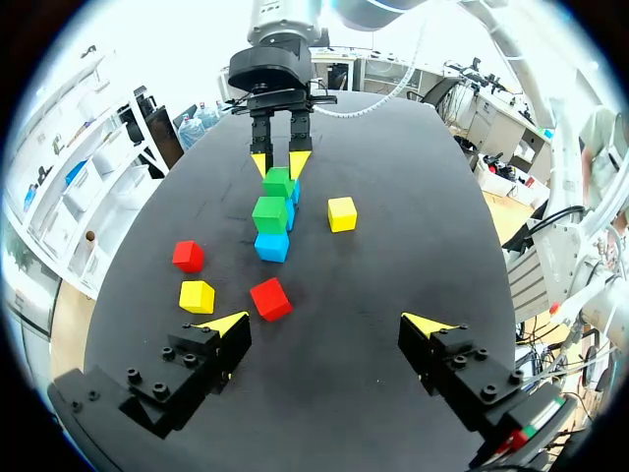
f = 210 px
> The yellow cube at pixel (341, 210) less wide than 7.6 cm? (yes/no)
yes
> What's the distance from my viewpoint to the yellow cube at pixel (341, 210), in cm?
Roughly 24.6 cm.
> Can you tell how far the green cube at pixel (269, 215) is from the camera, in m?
0.206 m or so.
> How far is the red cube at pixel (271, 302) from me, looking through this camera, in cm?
It's 18.6 cm away.
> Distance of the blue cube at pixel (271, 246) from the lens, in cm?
21.9 cm or so.
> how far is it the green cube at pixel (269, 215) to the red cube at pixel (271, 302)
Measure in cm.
Close to 8.6 cm.
